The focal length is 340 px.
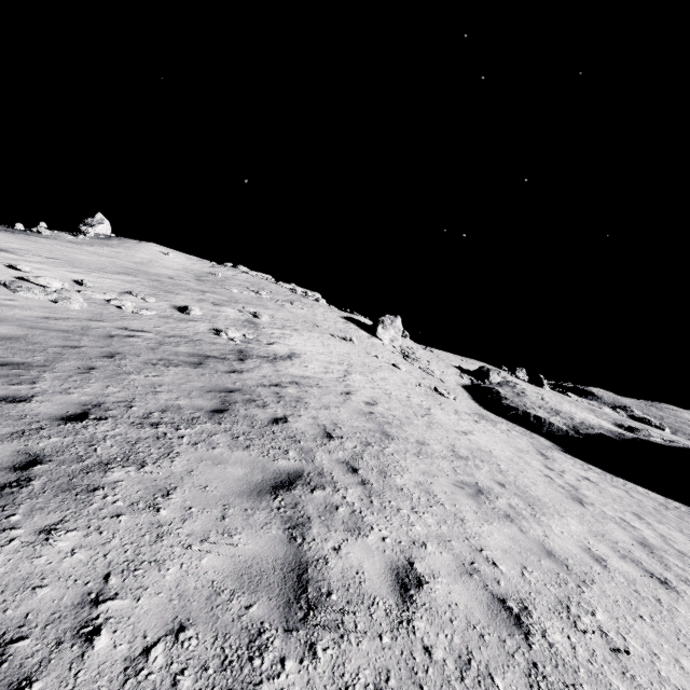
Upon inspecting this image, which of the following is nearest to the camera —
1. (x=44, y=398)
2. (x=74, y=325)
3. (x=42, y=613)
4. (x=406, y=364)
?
(x=42, y=613)

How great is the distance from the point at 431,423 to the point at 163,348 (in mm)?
9474

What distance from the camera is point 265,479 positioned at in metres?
4.62

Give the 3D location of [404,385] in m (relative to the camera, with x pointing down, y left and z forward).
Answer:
(2.48, -3.67, 21.17)

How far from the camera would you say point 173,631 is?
7.67ft

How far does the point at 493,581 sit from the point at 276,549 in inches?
97.7

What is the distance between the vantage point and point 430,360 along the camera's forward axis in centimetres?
3791

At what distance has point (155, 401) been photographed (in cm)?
627

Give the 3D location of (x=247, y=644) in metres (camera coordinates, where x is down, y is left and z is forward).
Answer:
(2.08, 0.68, 2.39)

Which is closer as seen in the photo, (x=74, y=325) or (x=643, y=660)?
(x=643, y=660)

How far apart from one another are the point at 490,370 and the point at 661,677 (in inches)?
1580

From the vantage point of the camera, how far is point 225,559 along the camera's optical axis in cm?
308

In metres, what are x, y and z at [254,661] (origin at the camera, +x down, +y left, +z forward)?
(2.11, 0.60, 2.30)

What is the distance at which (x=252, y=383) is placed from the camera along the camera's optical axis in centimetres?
966

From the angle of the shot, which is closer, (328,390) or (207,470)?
(207,470)

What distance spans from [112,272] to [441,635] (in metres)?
23.9

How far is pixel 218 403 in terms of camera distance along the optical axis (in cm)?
707

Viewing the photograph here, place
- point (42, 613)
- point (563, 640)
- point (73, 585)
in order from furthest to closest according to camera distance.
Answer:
point (563, 640) → point (73, 585) → point (42, 613)

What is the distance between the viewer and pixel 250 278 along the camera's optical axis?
137 feet

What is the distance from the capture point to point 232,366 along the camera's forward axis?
11344 millimetres

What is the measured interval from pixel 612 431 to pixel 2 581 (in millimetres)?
31165

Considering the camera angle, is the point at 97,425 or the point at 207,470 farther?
the point at 97,425

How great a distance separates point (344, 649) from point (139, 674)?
135 centimetres
